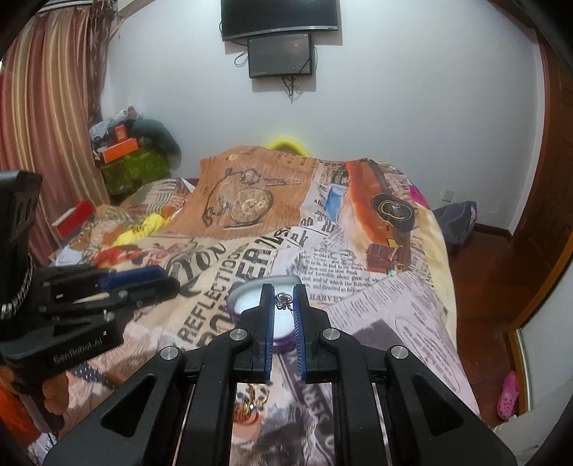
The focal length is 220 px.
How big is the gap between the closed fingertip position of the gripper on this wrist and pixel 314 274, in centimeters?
20.0

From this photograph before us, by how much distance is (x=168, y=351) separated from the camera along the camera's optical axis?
0.206 ft

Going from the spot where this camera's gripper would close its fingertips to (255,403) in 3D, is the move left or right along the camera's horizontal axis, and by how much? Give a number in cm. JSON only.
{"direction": "left", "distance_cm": 2.5}

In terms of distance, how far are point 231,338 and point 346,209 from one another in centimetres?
57.4

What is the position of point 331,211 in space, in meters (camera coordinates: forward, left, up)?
(0.581, -0.142, 0.069)

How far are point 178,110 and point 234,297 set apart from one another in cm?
167.5

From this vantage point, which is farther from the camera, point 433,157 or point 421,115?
point 433,157

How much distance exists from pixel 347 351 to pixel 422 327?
235 mm

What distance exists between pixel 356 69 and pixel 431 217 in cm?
101.6

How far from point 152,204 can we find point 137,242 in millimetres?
581

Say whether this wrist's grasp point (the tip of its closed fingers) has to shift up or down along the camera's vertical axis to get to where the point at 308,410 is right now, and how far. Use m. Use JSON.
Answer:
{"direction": "down", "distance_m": 0.130}

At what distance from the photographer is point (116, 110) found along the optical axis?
142.8 cm

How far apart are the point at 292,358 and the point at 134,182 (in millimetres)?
1430

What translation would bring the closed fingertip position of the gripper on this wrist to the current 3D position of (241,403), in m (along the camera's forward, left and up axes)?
(0.043, 0.038, -0.129)

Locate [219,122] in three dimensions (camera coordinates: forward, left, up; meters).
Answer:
(1.380, 0.422, 0.812)

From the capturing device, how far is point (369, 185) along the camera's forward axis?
26.12 inches

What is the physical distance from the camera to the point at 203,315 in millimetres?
265

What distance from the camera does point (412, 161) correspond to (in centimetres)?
120.5

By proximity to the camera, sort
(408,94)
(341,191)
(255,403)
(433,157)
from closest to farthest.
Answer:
(255,403) < (341,191) < (408,94) < (433,157)

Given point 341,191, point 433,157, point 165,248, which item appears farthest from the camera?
point 433,157

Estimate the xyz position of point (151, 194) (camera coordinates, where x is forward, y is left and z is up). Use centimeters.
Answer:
(102.9, 68.3, 22.6)

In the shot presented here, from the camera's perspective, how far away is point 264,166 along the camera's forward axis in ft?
2.218

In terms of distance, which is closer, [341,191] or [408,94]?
[341,191]

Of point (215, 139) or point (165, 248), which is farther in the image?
point (215, 139)

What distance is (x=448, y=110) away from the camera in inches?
35.67

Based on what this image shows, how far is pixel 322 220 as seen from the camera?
1.663 ft

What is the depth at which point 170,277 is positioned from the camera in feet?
0.495
